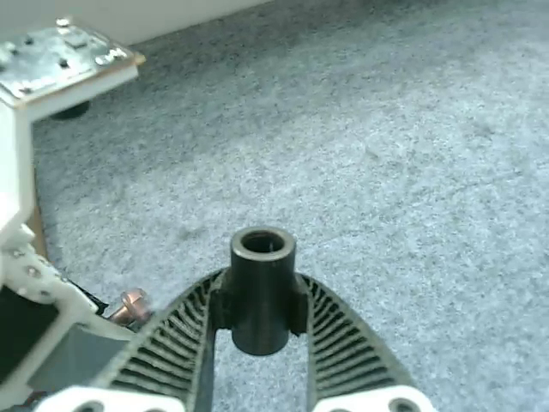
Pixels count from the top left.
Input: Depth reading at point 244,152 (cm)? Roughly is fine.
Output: 28 cm
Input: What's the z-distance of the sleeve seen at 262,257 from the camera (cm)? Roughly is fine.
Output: 10 cm
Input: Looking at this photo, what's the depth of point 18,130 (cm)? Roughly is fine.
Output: 8 cm
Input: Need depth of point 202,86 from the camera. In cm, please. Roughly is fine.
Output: 34 cm
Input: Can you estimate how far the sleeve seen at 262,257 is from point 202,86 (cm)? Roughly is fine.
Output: 27 cm
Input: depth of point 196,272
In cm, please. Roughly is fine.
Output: 22 cm
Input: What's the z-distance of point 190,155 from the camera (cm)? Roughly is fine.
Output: 28 cm
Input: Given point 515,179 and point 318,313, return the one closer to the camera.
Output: Point 318,313
